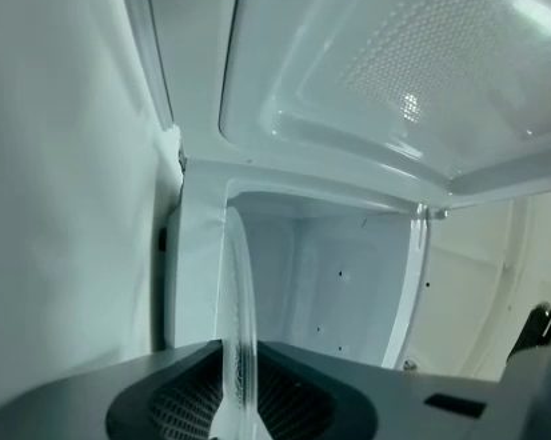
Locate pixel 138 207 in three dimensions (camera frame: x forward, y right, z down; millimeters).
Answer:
(92, -72, -8)

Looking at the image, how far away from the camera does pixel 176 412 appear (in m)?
0.049

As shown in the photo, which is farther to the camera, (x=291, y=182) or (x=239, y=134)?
(x=291, y=182)

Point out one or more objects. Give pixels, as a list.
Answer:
- clear round glass turntable plate [240,296]

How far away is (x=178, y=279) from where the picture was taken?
10.9 cm

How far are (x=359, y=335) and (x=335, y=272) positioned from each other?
0.106 m

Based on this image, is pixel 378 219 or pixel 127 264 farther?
pixel 378 219

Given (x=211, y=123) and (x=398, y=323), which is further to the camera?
(x=398, y=323)

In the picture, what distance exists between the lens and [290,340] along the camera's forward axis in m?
0.373

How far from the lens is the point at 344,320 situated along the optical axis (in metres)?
0.261

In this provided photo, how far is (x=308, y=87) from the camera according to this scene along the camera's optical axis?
0.231 feet

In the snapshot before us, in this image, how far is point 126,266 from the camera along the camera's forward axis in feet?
0.263

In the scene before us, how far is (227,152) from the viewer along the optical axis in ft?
0.330

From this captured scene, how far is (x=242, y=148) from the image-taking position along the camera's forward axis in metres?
0.097

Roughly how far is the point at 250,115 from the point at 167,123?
0.034 m

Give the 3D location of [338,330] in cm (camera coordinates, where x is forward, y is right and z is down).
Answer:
(27.0, 9.7, 15.9)

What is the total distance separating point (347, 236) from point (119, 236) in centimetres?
26.6

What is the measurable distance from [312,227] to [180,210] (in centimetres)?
28.2
